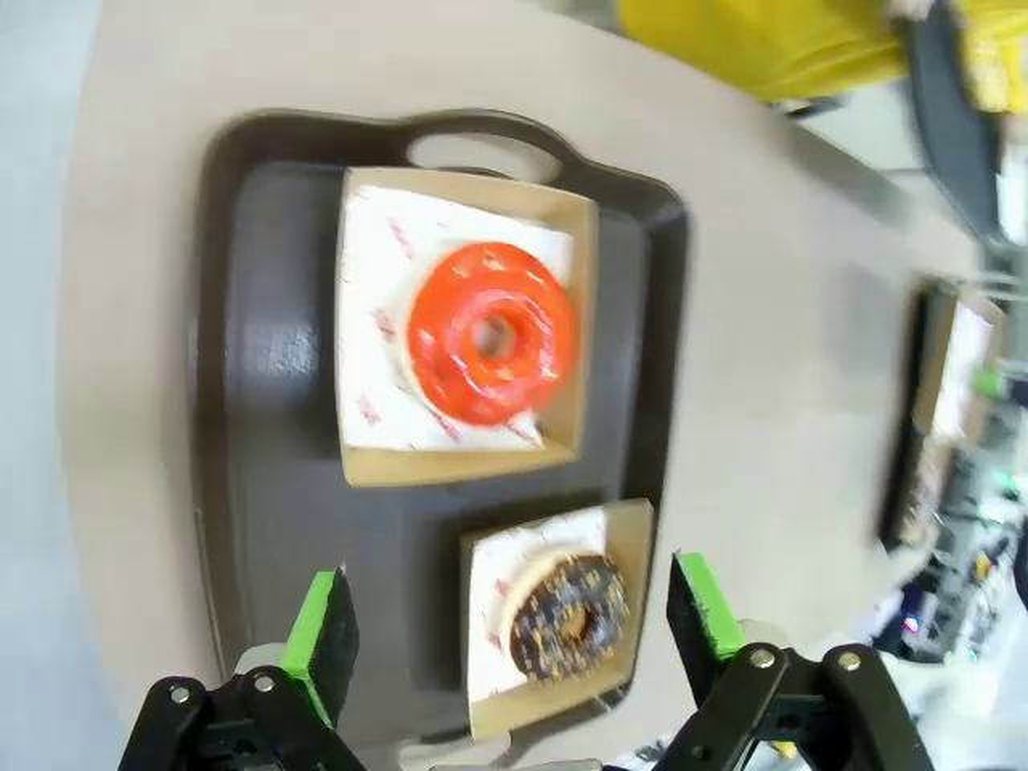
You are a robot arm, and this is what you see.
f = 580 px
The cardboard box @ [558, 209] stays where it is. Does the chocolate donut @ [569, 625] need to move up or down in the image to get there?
up
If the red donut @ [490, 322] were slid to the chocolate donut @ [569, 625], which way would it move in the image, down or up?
down
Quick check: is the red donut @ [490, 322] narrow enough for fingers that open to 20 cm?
yes
